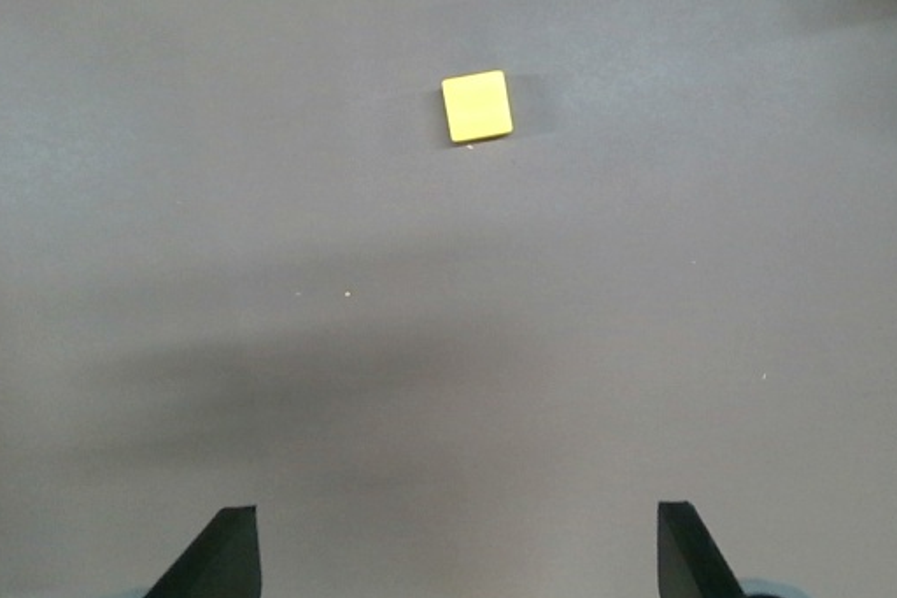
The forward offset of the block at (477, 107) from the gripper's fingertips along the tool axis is 39.8 cm.
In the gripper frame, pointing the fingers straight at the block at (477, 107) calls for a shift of 0.7 cm to the left and 14.4 cm up.
